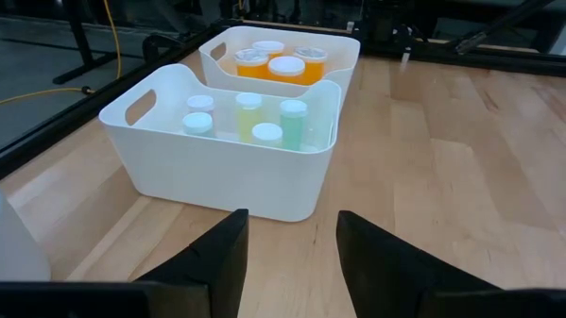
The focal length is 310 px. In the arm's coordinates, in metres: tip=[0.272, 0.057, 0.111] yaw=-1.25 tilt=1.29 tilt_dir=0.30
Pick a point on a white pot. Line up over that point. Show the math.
White pot: at (4, 256)
Going straight down, the gripper lands: below the picture
Gap right in the picture ~ -0.157 m
Gap up in the picture ~ 0.034 m
Picture right, in the arm's axes = (cos(yaw), sin(yaw)) = (cos(-1.25), sin(-1.25)) = (0.315, -0.949)
Picture up, in the arm's axes = (-sin(yaw), cos(yaw)) = (0.949, 0.315)
Move = gap right * picture right + gap up * picture up = -0.157 * (0.315, -0.949) + 0.034 * (0.949, 0.315) = (-0.017, 0.160) m
New position = tip + move = (0.272, 0.057) + (-0.017, 0.160) = (0.255, 0.217) m
Length of the move = sqrt((-0.017)**2 + 0.160**2) = 0.161 m
Lined up already (within 0.02 m)? 0.161 >= 0.02, so no
